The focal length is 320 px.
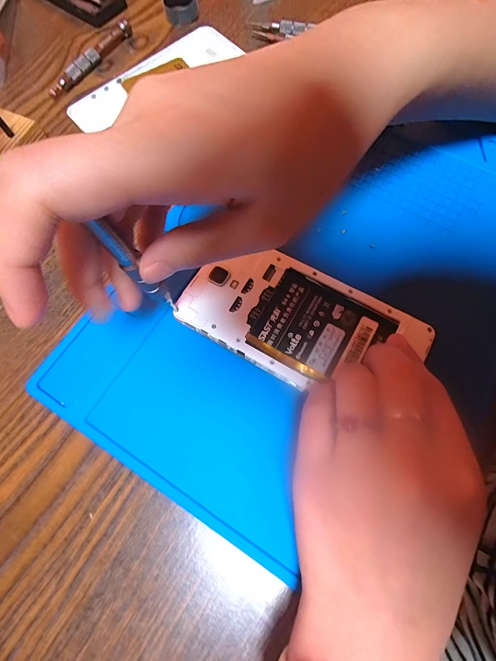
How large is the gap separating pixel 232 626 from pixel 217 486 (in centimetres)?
6.1

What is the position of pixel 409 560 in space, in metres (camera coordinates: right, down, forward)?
(0.057, 0.082, 0.114)

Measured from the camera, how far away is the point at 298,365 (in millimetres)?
181

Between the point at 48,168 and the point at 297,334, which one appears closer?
the point at 48,168

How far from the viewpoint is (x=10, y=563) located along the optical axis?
162 millimetres

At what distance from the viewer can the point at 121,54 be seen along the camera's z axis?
0.278 m

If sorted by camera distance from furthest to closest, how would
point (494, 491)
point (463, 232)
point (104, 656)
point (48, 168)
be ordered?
1. point (494, 491)
2. point (463, 232)
3. point (104, 656)
4. point (48, 168)

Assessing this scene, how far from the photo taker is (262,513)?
168 millimetres

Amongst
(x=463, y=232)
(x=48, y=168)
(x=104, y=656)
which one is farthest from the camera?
(x=463, y=232)

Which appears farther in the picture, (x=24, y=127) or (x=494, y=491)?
(x=494, y=491)

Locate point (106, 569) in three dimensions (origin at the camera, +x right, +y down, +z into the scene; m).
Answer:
(-0.070, 0.119, 0.160)

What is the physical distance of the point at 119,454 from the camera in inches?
6.82

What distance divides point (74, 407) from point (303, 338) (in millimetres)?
136

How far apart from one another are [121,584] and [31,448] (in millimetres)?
85

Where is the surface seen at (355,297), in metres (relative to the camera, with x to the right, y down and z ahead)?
(0.064, -0.020, 0.192)

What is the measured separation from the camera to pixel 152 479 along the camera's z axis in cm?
16.9

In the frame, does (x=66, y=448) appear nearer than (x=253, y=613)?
No

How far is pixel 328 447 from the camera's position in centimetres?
13.1

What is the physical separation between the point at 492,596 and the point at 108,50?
2.026 feet

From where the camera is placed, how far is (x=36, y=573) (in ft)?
0.526

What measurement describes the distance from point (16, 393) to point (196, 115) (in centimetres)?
18.5

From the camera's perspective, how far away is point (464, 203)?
0.222 meters

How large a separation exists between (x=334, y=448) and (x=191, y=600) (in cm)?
10.7
